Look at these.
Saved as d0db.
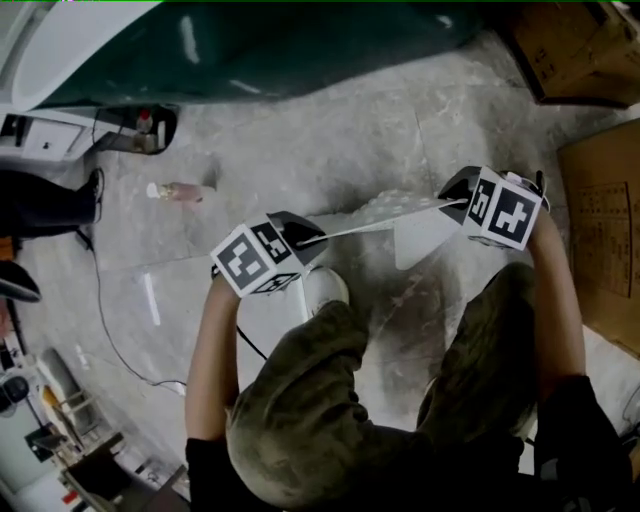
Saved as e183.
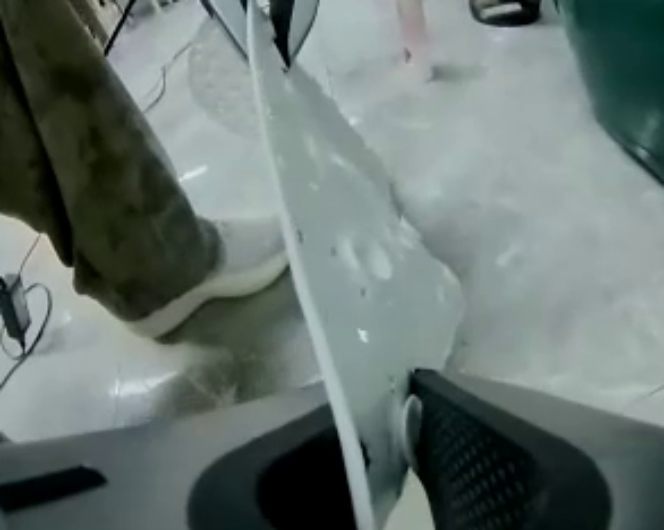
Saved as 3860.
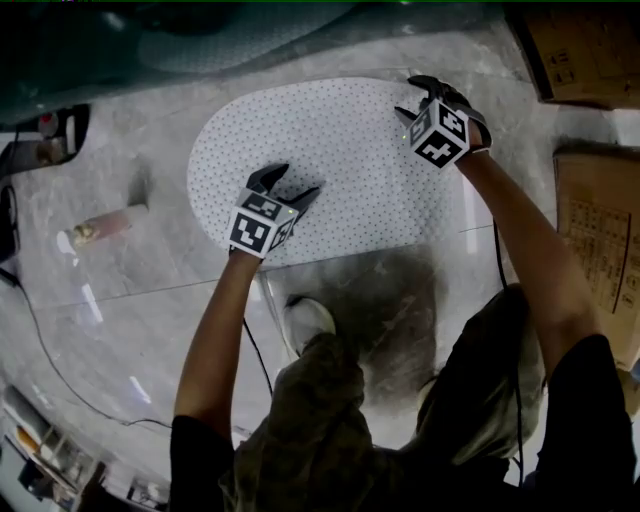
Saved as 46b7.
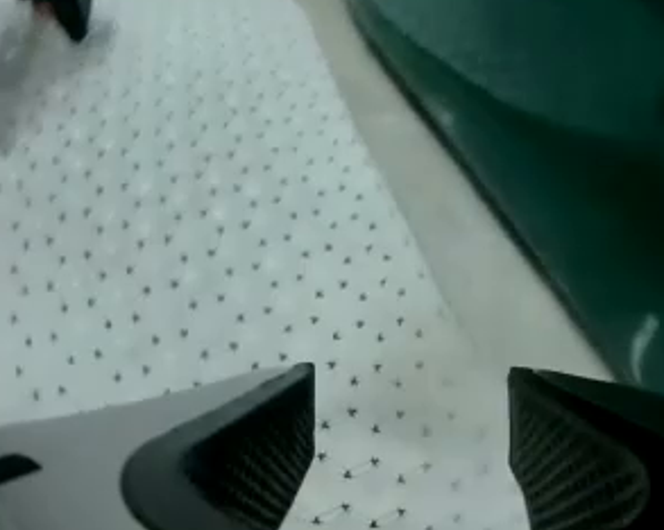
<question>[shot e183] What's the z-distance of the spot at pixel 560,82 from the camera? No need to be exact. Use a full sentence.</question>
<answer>The spot at pixel 560,82 has a depth from the camera of 0.50 m.</answer>
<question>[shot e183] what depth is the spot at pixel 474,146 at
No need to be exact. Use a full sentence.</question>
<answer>The spot at pixel 474,146 lies at roughly 0.50 m from the camera.</answer>
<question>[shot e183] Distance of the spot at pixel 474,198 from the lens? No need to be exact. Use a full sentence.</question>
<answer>The camera's distance to the spot at pixel 474,198 comes out to 0.45 m.</answer>
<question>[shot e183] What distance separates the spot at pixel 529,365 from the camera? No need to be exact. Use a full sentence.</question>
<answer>The camera's distance to the spot at pixel 529,365 comes out to 0.33 m.</answer>
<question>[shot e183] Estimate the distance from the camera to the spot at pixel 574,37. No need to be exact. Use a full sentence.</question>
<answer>The estimated depth of the spot at pixel 574,37 from the camera is 0.36 m.</answer>
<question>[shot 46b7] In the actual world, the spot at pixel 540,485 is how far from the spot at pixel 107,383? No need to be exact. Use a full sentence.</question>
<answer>The spot at pixel 107,383 lies at a distance from the spot at pixel 540,485 of about 0.18 m.</answer>
